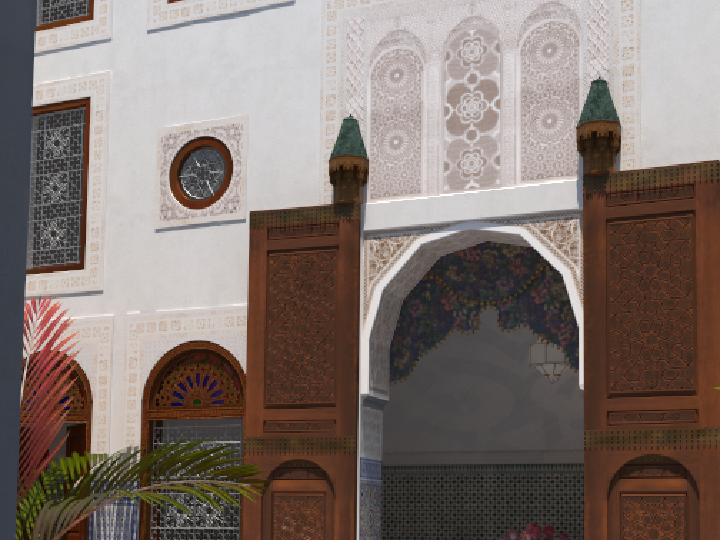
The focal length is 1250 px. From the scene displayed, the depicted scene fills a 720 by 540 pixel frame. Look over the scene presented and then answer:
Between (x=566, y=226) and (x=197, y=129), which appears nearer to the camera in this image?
(x=566, y=226)

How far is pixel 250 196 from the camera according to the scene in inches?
255

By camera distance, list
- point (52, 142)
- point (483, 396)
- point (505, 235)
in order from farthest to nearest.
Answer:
point (483, 396), point (52, 142), point (505, 235)

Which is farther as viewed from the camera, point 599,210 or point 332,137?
point 332,137

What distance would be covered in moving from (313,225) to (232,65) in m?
1.07

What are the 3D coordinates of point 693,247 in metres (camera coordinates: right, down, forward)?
(1.41, -0.08, 5.45)

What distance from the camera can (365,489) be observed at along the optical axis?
5947mm

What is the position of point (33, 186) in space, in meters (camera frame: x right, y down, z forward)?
(-1.88, -0.48, 7.22)

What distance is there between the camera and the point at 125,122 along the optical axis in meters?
6.88

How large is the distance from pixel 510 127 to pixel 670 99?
2.35ft

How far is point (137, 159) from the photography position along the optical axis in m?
6.80

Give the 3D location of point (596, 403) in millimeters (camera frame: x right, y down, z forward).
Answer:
(1020, 582, 5465)

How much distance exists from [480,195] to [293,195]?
99 cm

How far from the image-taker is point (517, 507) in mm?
7920

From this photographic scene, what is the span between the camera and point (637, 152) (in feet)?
18.7

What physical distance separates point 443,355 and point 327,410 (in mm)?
2478

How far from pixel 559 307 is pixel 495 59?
120 centimetres

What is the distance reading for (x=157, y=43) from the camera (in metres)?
6.89

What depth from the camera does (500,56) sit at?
6055mm

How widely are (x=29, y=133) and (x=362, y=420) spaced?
4.95 m

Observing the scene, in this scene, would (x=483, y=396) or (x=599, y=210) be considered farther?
(x=483, y=396)

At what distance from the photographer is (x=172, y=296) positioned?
6538 millimetres

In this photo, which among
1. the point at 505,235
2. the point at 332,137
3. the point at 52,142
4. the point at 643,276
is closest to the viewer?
the point at 643,276
